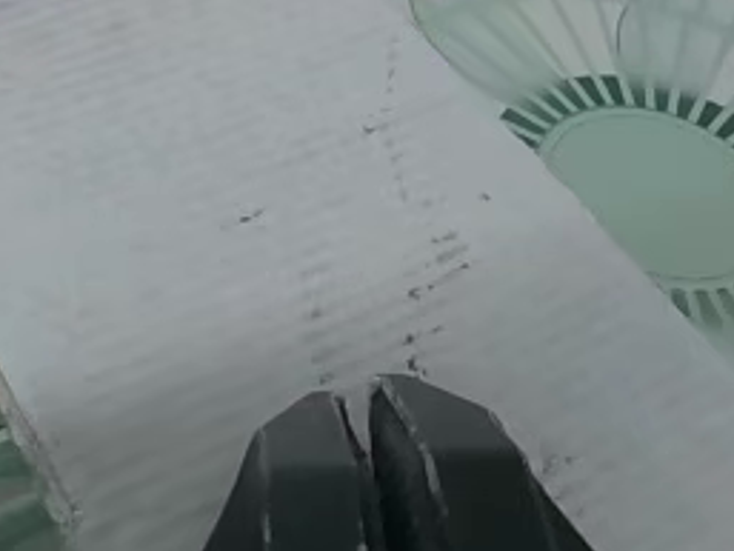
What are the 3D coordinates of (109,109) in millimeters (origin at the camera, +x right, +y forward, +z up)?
(-30, 129, 19)

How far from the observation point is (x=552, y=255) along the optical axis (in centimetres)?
12.7

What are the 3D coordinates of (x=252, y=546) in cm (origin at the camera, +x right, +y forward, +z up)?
(-0.8, 7.7, -1.9)

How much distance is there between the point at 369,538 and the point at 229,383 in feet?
0.108

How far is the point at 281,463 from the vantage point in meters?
0.087

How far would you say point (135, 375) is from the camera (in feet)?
0.346

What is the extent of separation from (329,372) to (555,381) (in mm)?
23

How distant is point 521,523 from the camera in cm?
7.6

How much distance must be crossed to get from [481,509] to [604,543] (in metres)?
0.031

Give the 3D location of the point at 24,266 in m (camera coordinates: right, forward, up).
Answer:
(-0.035, 0.112, 0.001)

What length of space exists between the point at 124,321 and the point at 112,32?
0.147ft

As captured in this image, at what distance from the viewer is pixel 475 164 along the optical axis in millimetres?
135

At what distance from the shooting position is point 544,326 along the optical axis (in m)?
0.120

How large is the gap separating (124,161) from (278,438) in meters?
0.046

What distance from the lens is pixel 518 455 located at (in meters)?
0.086

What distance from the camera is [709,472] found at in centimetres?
11.1

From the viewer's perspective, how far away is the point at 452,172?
0.439ft
